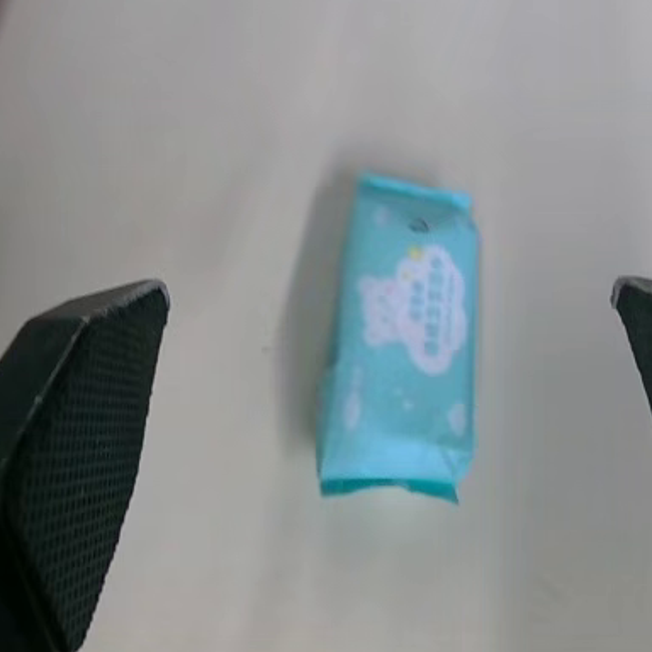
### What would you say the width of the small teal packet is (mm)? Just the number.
44

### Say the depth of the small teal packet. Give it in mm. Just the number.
198

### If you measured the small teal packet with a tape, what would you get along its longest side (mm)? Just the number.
103

